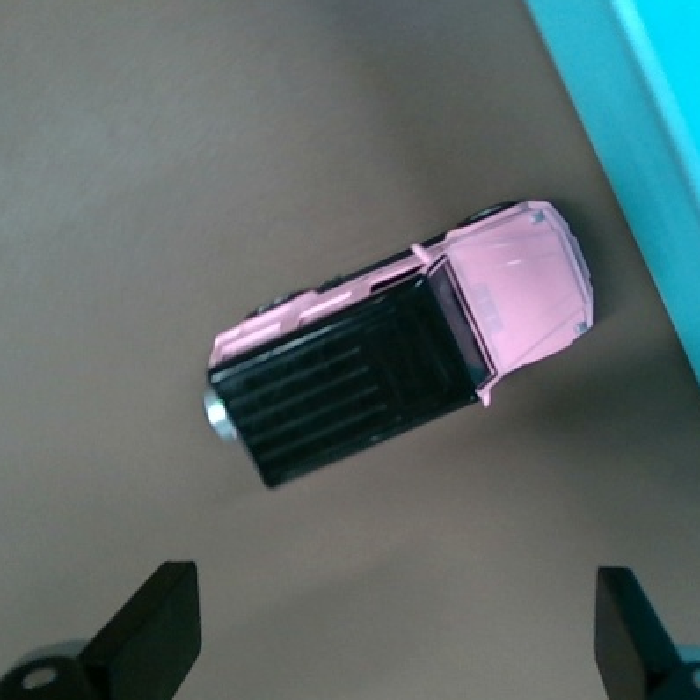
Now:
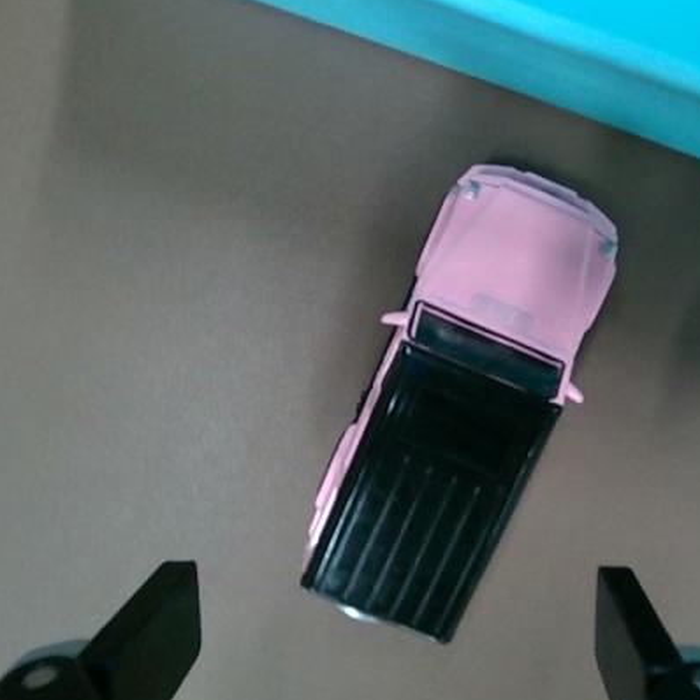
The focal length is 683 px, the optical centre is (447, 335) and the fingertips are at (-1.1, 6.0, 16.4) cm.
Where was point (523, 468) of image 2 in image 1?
[424, 417]
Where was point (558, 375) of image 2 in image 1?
[488, 378]
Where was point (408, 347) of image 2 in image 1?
[421, 280]
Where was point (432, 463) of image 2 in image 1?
[370, 365]
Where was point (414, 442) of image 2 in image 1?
[372, 342]
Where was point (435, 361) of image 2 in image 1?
[431, 303]
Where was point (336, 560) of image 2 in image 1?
[249, 374]
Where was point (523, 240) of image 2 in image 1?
[539, 276]
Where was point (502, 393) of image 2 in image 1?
[453, 359]
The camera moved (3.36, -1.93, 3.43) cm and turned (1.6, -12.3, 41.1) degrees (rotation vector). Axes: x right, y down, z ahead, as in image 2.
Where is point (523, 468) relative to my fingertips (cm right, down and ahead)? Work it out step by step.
Same point in image 1: (424, 417)
Lens distortion: small
Corrected for the turn = (424, 417) rotated by (-1.6, 12.3, -41.1) degrees = (628, 380)
Disparity in x = 628 - 523 = 105 px
Pixels from centre = 628 - 447 = 181 px
Depth = (focal length * move right - pixels from centre * move ahead) / disparity = (683 * 3.36 - 181 * 3.43) / 105 = (2294.88 - 620.83) / 105 = 1674.05 / 105 = 15.9 cm
Right of the camera = (x - centre x) * depth / focal length = (523 - 447) * 15.9 / 683 = 1.8 cm
Down from the camera = (y - centre y) * depth / focal length = (468 - 335) * 15.9 / 683 = 3.1 cm
From the fingertips = (right, down, depth) - fingertips = (1.8, 3.1, 15.9) - (-1.1, 6.0, 16.4) = (2.9, -2.9, -0.5) cm
Between the fingers? no
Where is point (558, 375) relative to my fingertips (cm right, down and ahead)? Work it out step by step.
Same point in image 1: (488, 378)
Lens distortion: small
Corrected for the turn = (488, 378) rotated by (-1.6, 12.3, -41.1) degrees = (653, 307)
Disparity in x = 653 - 558 = 95 px
Pixels from centre = 653 - 447 = 206 px
Depth = (focal length * move right - pixels from centre * move ahead) / disparity = (683 * 3.36 - 206 * 3.43) / 95 = (2294.88 - 706.58) / 95 = 1588.3 / 95 = 16.7 cm
Right of the camera = (x - centre x) * depth / focal length = (558 - 447) * 16.7 / 683 = 2.7 cm
Down from the camera = (y - centre y) * depth / focal length = (375 - 335) * 16.7 / 683 = 1.0 cm
From the fingertips = (right, down, depth) - fingertips = (2.7, 1.0, 16.7) - (-1.1, 6.0, 16.4) = (3.8, -5.0, 0.3) cm
Between the fingers? no
